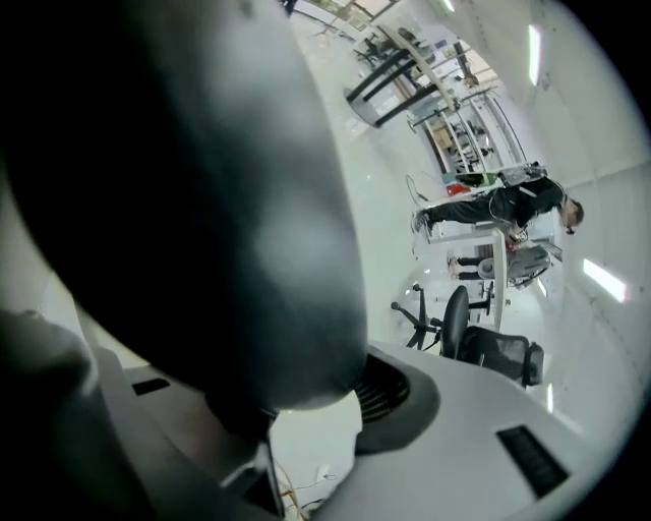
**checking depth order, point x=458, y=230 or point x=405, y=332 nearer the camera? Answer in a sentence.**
Of point x=458, y=230 and point x=405, y=332, the one in front from the camera's view is point x=405, y=332.

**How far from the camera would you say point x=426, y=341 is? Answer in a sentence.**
The camera is separated from point x=426, y=341 by 137.0 centimeters.

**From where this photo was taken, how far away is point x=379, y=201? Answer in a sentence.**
The range from the camera to point x=379, y=201 is 108.8 centimeters.

